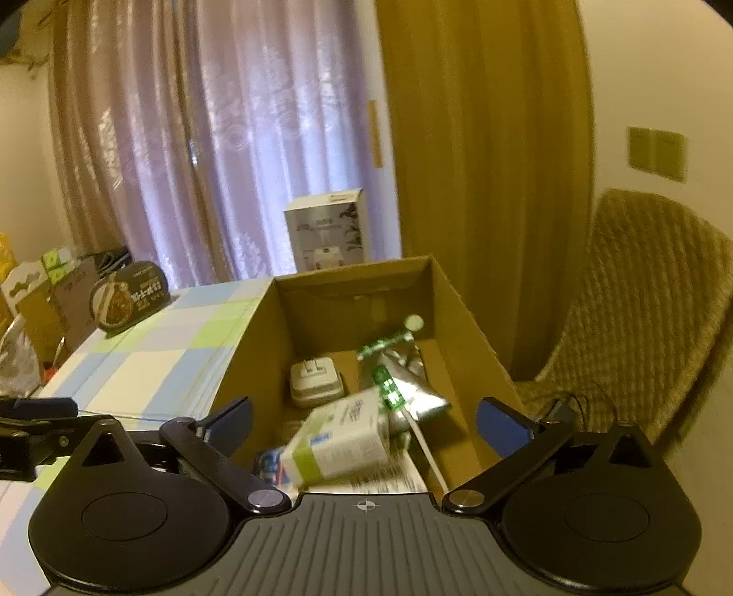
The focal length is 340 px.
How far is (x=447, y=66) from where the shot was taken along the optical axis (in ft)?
1.83

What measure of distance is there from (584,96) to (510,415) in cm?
86.3

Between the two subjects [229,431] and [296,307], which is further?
[296,307]

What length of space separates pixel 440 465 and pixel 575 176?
74.6cm

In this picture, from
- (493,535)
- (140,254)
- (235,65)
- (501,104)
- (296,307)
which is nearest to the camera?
(493,535)

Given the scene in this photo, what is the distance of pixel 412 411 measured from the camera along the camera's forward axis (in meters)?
0.31

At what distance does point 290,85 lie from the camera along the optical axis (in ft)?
4.07

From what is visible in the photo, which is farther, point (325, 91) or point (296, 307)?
point (325, 91)

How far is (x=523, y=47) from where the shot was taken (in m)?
0.52

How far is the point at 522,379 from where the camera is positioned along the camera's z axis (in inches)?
38.12

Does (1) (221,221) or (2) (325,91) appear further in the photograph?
(1) (221,221)

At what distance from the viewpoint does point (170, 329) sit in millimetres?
628

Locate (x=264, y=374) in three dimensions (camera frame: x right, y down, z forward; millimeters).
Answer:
(-108, 60, 351)

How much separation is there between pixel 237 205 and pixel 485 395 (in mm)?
1541

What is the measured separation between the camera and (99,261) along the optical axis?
4.425 ft

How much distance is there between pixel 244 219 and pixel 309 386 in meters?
1.37

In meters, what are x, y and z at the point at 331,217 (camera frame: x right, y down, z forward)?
(-0.059, -0.175, 0.578)

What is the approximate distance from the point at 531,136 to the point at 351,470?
76.1cm

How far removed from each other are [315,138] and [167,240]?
0.91 m

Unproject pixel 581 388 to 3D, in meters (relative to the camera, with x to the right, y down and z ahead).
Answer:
(0.518, 0.171, 0.697)

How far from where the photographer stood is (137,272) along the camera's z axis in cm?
66.4

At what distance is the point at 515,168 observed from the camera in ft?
2.19

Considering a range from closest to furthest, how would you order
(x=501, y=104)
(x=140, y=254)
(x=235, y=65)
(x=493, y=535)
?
(x=493, y=535), (x=501, y=104), (x=235, y=65), (x=140, y=254)
